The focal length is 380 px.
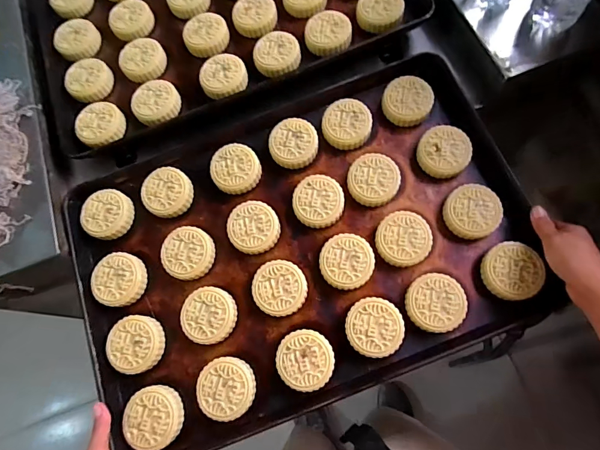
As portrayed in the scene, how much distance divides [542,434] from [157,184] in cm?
133.7

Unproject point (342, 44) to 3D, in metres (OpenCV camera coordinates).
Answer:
(0.066, -0.274, 0.584)

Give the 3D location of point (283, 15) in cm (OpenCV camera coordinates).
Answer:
(-2.7, -34.7, 63.4)

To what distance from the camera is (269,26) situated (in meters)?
0.620

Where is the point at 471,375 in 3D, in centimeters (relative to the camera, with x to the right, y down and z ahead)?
(56.6, 49.7, 126.3)

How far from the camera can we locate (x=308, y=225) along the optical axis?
52.8 centimetres

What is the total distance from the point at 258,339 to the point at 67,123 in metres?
0.442

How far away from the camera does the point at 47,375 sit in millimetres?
1736

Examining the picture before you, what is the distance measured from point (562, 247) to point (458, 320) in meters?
0.141

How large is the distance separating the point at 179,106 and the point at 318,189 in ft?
0.845

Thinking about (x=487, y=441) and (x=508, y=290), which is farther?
(x=487, y=441)

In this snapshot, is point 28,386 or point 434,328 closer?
point 434,328

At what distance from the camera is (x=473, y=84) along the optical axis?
0.580 metres

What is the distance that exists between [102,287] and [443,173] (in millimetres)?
490

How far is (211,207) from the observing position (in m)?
0.563

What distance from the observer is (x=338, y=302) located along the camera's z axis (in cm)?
51.0

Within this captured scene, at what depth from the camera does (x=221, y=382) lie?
469mm

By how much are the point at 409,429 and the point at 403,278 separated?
294 mm

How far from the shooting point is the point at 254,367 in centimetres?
49.5

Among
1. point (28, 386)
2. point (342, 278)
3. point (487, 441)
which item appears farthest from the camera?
point (28, 386)

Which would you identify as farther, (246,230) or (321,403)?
(246,230)

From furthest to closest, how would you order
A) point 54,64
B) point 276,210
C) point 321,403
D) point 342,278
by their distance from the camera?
point 54,64 → point 276,210 → point 342,278 → point 321,403

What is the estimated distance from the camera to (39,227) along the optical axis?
1.742 ft
